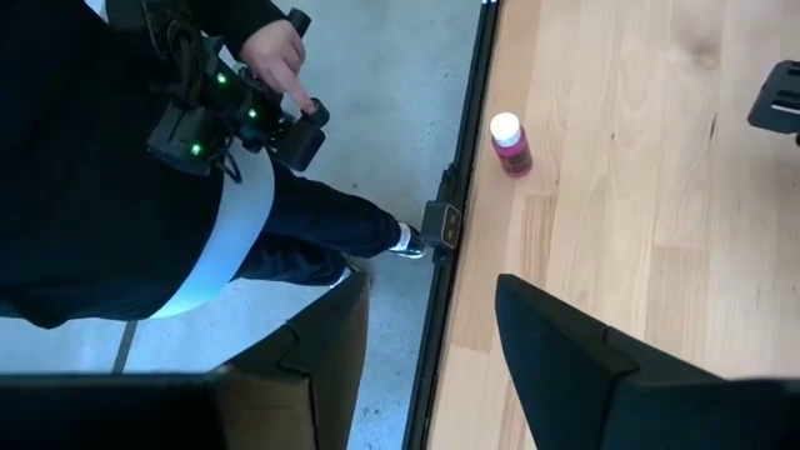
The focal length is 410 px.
(1) Checking alignment with the stray pink pot near [509, 143]: does the arm go left or right?
Solution: right
(2) What depth does the camera see the stray pink pot near [509, 143] at?
Solution: 39.2 cm
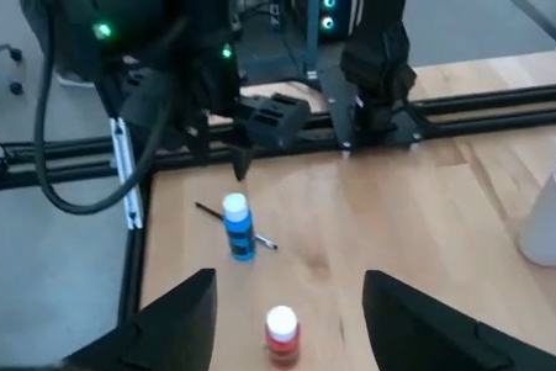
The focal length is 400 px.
(3) Checking alignment with the blue pot near [238, 231]: does the arm go left or right?
Solution: left
(4) What depth does the camera see the red pot near [284, 335] at?
Solution: 35.8 cm
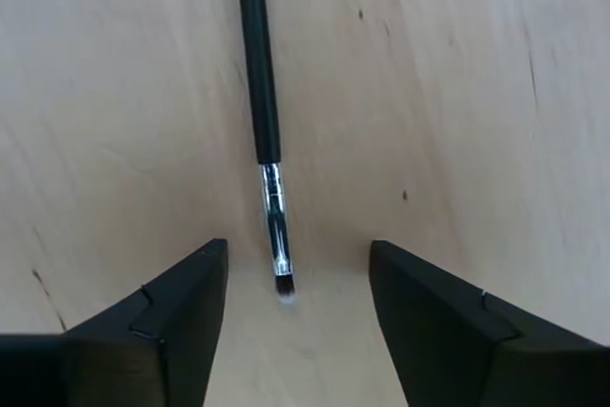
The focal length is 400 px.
(5) Checking alignment with the brush near [259, 84]: does the arm go left or right?
Solution: left
(6) What depth does the camera see the brush near [259, 84] at?
Solution: 9.2 cm
